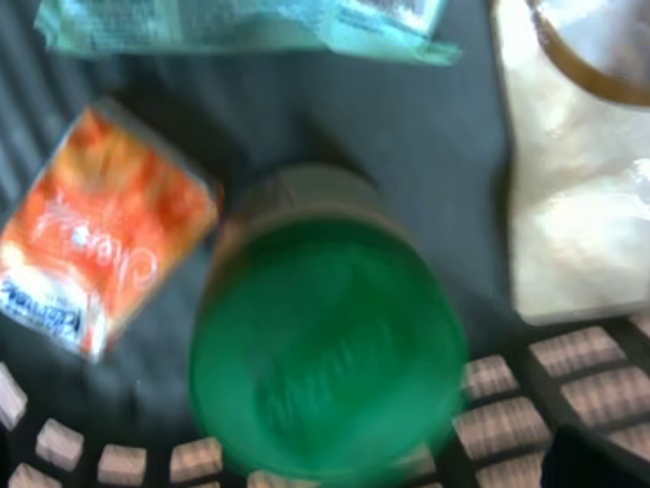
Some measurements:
- 3D distance between the surface at (509, 94) and the surface at (155, 307): 14.7 centimeters
- the surface at (209, 359) depth: 12.9 centimeters
- d(the surface at (79, 164), the surface at (340, 72)): 9.0 centimeters
- the surface at (110, 229) ↔ the surface at (643, 410) distance: 17.1 centimeters
- how much farther the surface at (340, 72) is than the surface at (79, 164): 2.6 centimeters
